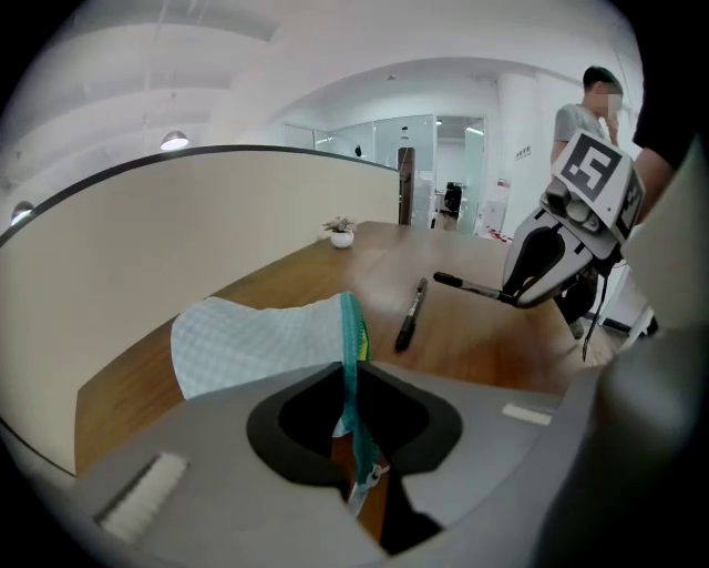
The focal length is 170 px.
How far is point (403, 230) from where the picture was taken in centimetres? Answer in JSON. Answer: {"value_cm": 58.7}
Need depth of point (315, 227) from the camera. [centimetres] Answer in JSON. Answer: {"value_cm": 48.3}
Estimate the distance from the camera to point (429, 355). [centimetres] Answer in JSON. Answer: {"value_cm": 16.0}
How far is point (444, 140) from where the picture was taken in centimetres? Answer in JSON. Answer: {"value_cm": 261.2}
How far into the scene is point (403, 206), counting from the camera in centimetres? Answer in JSON. Answer: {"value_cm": 150.3}
Quick one: depth of point (371, 326) in centimetres? Answer in JSON. Answer: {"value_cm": 20.2}
Less than 130 cm from the camera: is that where point (365, 128) is? Answer in JSON. Answer: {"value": false}
